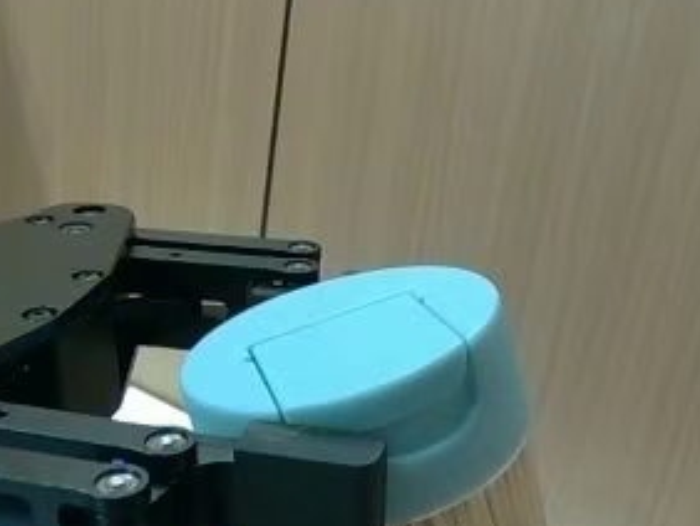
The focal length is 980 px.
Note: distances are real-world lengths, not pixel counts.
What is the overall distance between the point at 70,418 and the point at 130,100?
2.180 feet

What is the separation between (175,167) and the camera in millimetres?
762

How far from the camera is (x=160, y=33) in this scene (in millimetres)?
746

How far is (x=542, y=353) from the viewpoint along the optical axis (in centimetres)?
60.8

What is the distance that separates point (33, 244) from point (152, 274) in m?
0.021

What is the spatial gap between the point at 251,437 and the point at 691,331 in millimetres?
468

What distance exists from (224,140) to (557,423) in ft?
1.035

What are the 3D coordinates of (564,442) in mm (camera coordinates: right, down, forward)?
(137, 115, 609)

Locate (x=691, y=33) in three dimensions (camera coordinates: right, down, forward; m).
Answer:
(0.182, -0.122, 0.526)

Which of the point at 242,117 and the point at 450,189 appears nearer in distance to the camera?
the point at 450,189

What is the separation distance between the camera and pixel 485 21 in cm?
59.6

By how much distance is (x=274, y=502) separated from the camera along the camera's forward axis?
0.128 metres

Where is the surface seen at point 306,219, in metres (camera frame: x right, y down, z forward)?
(-0.030, -0.029, 0.700)

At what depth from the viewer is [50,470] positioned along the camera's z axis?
0.130 m

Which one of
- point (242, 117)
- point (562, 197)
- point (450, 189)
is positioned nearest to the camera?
point (562, 197)

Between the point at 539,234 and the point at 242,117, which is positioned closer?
the point at 539,234

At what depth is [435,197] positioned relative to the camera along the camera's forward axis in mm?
636

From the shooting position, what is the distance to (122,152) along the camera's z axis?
792 mm

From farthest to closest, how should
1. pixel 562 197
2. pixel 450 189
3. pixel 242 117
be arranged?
pixel 242 117, pixel 450 189, pixel 562 197

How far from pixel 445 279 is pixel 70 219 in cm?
7.8

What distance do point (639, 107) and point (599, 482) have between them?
0.230 meters

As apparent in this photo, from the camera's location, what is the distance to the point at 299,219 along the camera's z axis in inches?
27.69

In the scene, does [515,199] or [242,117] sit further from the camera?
[242,117]
